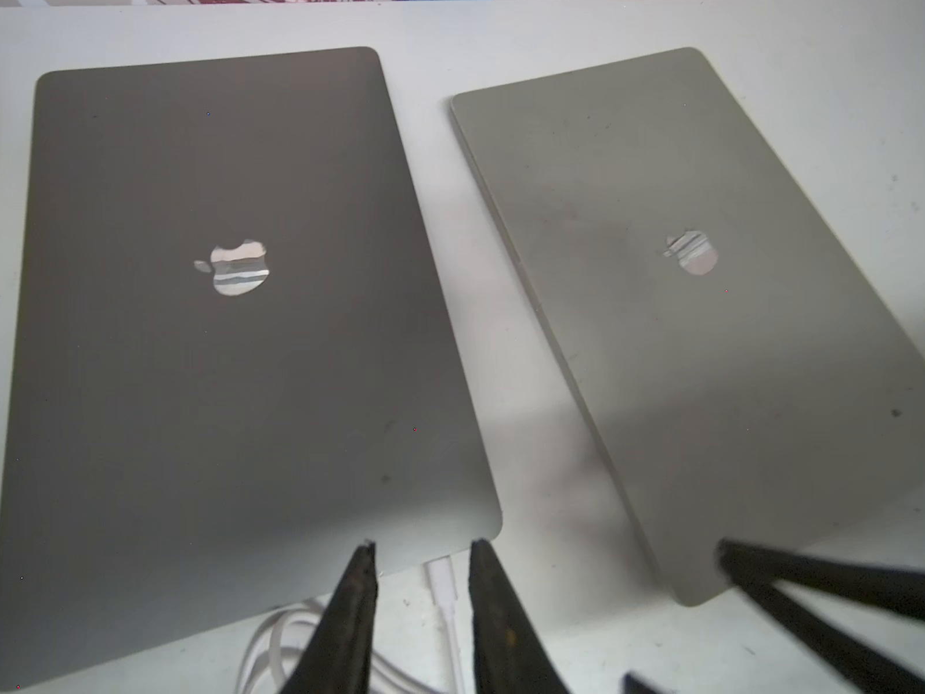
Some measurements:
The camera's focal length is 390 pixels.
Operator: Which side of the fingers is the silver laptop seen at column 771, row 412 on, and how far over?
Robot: 190 millimetres right
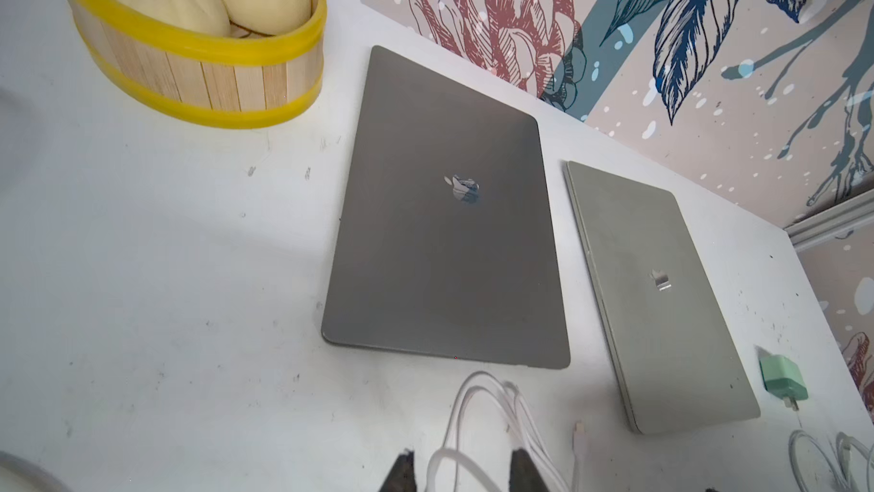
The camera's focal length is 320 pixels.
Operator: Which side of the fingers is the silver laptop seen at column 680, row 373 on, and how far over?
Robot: 234 millimetres right
